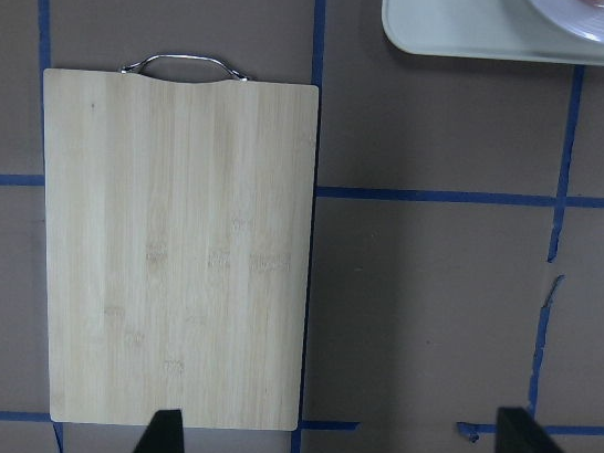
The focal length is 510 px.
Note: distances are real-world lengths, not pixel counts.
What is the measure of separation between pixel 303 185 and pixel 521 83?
22.1 centimetres

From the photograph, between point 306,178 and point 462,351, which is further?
point 462,351

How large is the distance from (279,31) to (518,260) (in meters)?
0.31

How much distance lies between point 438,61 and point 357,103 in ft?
0.27

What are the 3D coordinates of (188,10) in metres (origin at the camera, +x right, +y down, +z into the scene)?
(-0.100, -0.190, 0.454)

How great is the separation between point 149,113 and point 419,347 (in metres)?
0.34

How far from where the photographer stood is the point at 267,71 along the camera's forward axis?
0.47m

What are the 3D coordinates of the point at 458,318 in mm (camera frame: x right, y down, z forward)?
(154, 91, 506)

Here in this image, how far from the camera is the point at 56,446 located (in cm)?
51.1

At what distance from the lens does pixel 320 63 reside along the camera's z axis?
0.47 m

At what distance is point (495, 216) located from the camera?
49.3 centimetres

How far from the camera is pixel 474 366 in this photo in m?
0.52

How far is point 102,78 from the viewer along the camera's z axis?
1.468ft

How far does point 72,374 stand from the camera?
0.49 metres

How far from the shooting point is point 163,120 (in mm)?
454

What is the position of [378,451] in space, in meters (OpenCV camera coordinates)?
(0.080, 0.233, 0.527)

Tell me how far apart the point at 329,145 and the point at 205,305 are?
0.624ft

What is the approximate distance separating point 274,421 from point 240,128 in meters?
0.29

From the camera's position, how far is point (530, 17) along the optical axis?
0.46m

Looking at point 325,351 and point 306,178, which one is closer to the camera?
point 306,178

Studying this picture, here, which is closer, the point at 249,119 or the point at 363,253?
the point at 249,119
